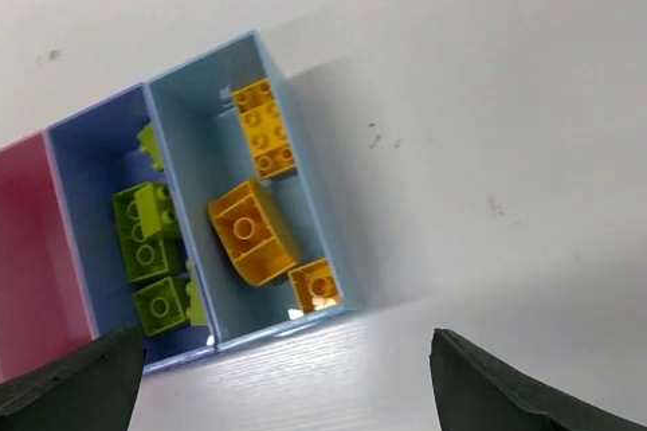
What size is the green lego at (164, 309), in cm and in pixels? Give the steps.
Physical span ~ 3.3 cm
Edges: (156, 282), (171, 329)
Span in the image = sqrt((171 - 156)**2 + (329 - 282)**2) = 49 px
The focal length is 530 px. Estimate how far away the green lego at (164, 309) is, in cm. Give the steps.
Depth = focal length * physical span / span in the image = 530 * 3.3 / 49 = 35.7 cm
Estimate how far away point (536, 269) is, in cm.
31.4
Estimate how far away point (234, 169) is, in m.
0.367
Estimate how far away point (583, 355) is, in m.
0.303
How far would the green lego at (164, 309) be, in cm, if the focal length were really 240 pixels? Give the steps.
Depth = focal length * physical span / span in the image = 240 * 3.3 / 49 = 16.2 cm
